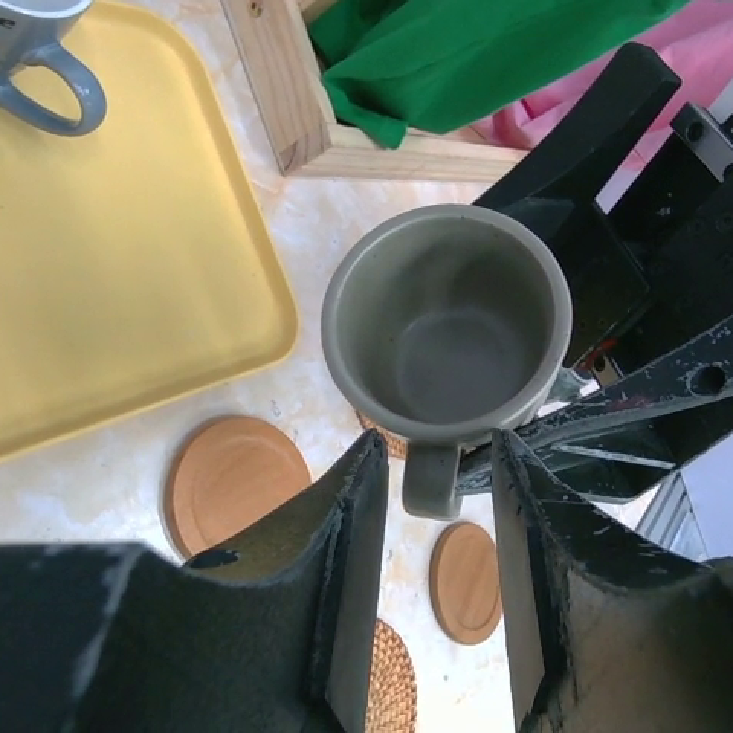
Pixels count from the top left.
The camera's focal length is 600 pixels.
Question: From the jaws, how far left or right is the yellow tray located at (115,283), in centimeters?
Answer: 16.7 centimeters to the left.

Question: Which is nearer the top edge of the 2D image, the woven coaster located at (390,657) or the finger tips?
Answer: The finger tips.

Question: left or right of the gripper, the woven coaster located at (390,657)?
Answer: Left.

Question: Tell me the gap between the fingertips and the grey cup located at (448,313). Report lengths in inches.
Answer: 2.2 inches.

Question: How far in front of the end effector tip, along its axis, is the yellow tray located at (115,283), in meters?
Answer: 0.145 meters.

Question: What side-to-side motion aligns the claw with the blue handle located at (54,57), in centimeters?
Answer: 15.6 centimeters to the left.

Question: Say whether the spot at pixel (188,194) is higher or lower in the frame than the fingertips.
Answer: Higher.

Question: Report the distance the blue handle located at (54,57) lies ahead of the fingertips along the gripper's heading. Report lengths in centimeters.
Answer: 16.4 centimeters.

